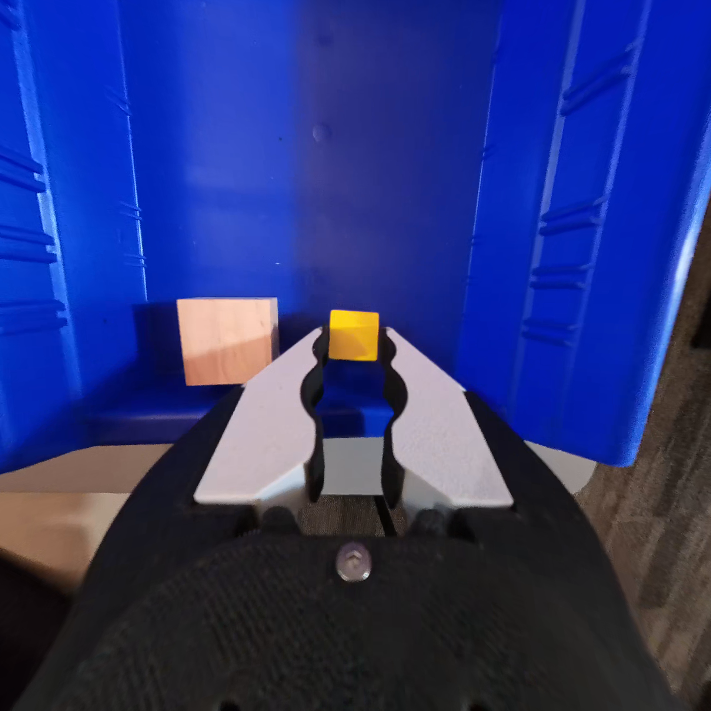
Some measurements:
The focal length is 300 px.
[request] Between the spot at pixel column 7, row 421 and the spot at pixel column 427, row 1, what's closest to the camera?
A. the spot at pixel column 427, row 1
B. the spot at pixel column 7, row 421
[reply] B
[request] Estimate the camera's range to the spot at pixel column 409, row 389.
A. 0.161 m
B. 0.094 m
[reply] B
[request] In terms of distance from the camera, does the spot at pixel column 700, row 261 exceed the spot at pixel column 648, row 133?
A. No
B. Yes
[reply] B
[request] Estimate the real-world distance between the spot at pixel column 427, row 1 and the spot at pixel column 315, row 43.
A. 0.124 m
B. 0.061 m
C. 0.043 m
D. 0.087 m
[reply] B
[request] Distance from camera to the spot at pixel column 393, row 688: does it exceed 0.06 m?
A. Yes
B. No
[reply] B
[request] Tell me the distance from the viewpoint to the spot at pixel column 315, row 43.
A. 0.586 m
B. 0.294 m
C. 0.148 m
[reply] C
